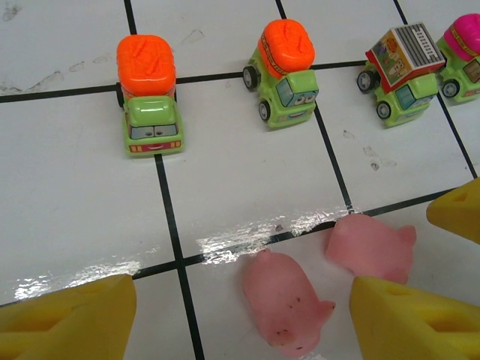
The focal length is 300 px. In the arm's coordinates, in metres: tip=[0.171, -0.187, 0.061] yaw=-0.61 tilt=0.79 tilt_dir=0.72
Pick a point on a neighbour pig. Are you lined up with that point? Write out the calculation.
Neighbour pig: pixel (289, 311)
Where the gripper would land if lowered straight down: (215, 283)
Gap right in the picture ≈ 0.028 m
Gap up in the picture ≈ -0.010 m
Picture right, in the arm's axes = (cos(yaw), sin(yaw)) = (cos(-0.61), sin(-0.61)) = (0.820, -0.573)
Picture up, in the arm's axes = (-sin(yaw), cos(yaw)) = (0.573, 0.820)
Move = gap right × picture right + gap up × picture up = 0.028 × (0.820, -0.573) + (-0.010) × (0.573, 0.820) = (0.017, -0.024) m
New position = tip + move = (0.171, -0.187) + (0.017, -0.024) = (0.188, -0.211) m
Distance to move = √(0.017² + (-0.024)²) = 0.029 m
Lined up (within 0.02 m)? 0.029 ≥ 0.02, so no
